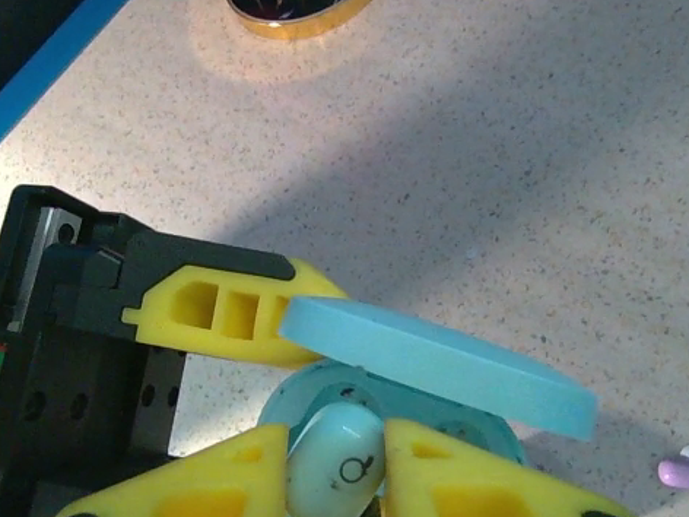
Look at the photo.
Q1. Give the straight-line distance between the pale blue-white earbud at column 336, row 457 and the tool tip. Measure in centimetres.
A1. 0.6 centimetres

